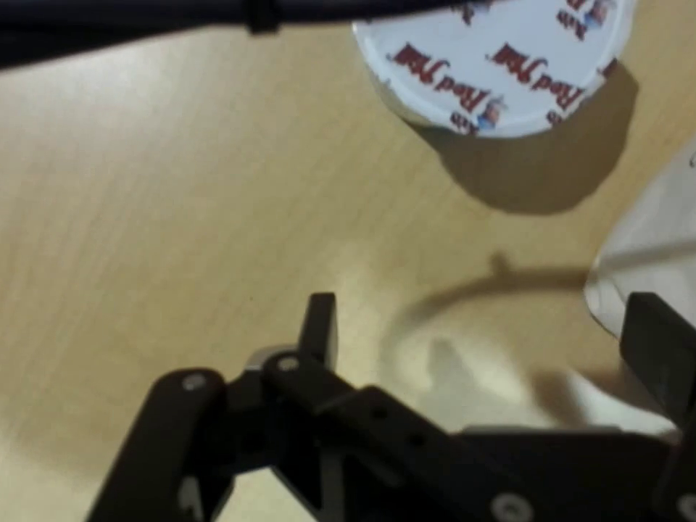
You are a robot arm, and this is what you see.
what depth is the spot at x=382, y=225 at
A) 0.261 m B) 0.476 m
A
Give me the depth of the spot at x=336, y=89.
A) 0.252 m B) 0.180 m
A
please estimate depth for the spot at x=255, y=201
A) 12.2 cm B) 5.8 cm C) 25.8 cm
C
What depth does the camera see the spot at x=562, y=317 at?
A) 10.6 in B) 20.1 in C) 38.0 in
A
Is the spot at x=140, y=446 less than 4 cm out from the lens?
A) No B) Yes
A
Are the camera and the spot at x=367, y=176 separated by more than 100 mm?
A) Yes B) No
A
